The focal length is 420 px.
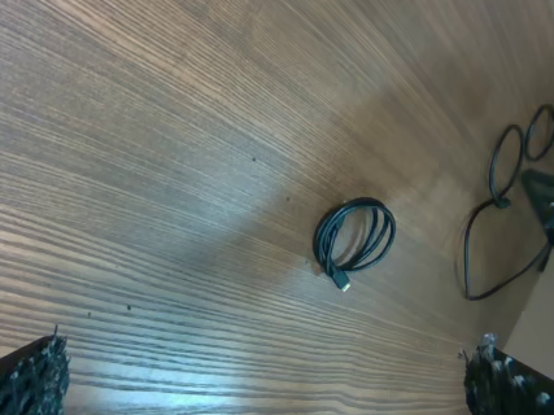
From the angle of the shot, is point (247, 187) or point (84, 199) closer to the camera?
point (84, 199)

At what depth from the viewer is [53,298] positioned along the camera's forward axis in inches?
11.52

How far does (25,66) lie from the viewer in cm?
24.3

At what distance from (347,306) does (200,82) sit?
32.5 centimetres

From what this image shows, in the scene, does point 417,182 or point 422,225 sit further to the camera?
point 422,225

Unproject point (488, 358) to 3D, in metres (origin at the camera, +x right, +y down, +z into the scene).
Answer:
(0.044, 0.032, 0.088)

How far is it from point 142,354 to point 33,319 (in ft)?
0.315

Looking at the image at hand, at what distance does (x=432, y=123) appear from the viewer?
50.8 cm

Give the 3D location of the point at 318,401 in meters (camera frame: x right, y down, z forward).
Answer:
(0.053, 0.250, 0.538)

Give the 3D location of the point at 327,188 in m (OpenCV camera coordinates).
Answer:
(0.051, -0.019, 0.430)

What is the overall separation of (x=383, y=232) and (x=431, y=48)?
214 millimetres

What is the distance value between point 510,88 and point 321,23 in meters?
0.376

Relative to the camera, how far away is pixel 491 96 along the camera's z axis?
57.5 cm

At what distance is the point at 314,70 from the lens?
37.5 centimetres

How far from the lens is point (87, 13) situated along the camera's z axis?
0.837 feet

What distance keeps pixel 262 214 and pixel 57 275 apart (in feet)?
0.575

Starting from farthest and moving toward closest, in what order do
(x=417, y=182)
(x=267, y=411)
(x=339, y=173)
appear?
(x=417, y=182), (x=267, y=411), (x=339, y=173)

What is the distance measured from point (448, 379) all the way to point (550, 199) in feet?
1.446

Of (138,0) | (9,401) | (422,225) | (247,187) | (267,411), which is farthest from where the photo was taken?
(422,225)

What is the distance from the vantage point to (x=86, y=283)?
0.304 meters

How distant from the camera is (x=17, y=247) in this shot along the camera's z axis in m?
0.268

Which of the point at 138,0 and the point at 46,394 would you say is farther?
the point at 138,0

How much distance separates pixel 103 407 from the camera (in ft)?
1.127
